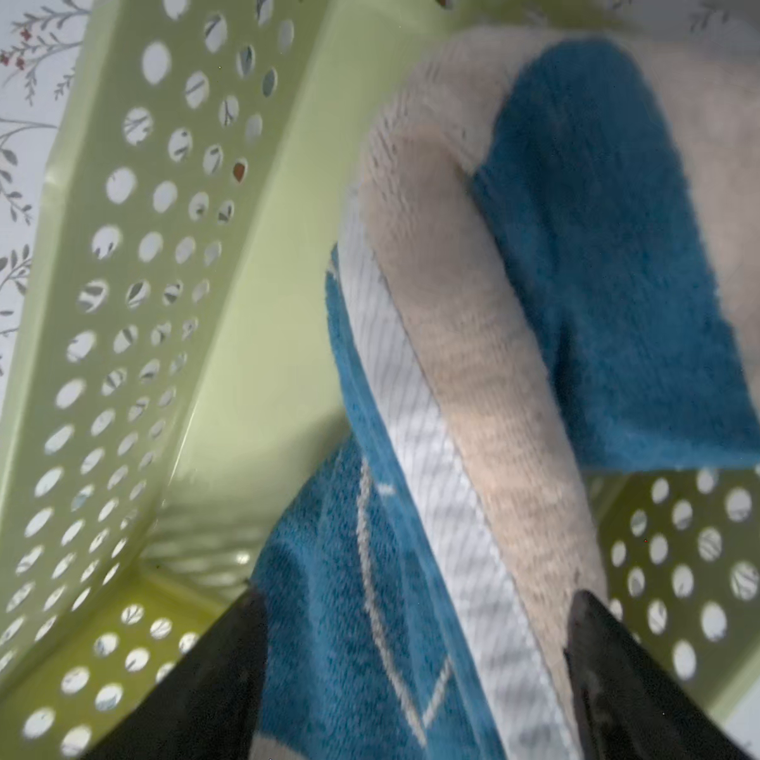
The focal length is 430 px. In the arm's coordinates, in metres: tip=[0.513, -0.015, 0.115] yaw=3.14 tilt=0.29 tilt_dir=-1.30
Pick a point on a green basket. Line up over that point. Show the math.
Green basket: at (171, 420)
Where the gripper would land: (422, 539)
Error right in the image ≈ -0.111 m
Error up in the image ≈ 0.013 m
Image right, in the arm's axes = (cos(yaw), sin(yaw)) = (cos(3.14), sin(3.14)) = (-1.000, 0.002)
Image up, in the arm's axes = (-sin(yaw), cos(yaw)) = (-0.002, -1.000)
Move = error right × image right + error up × image up = -0.111 × (-1.000, 0.002) + 0.013 × (-0.002, -1.000) = (0.111, -0.013) m
Target = tip + move = (0.513, -0.015) + (0.111, -0.013) = (0.624, -0.028) m
Length of the move = √(0.111² + (-0.013)²) = 0.112 m
Lined up before the move (within 0.02 m)? 0.112 ≥ 0.02, so no
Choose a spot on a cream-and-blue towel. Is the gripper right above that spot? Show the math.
Cream-and-blue towel: at (670, 259)
Where the gripper would land: (422, 539)
Error right in the image ≈ 0.056 m
Error up in the image ≈ 0.072 m
Image right, in the arm's axes = (cos(yaw), sin(yaw)) = (cos(3.14), sin(3.14)) = (-1.000, 0.002)
Image up, in the arm's axes = (-sin(yaw), cos(yaw)) = (-0.002, -1.000)
Move = error right × image right + error up × image up = 0.056 × (-1.000, 0.002) + 0.072 × (-0.002, -1.000) = (-0.056, -0.072) m
Target = tip + move = (0.513, -0.015) + (-0.056, -0.072) = (0.457, -0.087) m
Length of the move = √((-0.056)² + (-0.072)²) = 0.091 m
Lined up (within 0.02 m)? 0.091 ≥ 0.02, so no
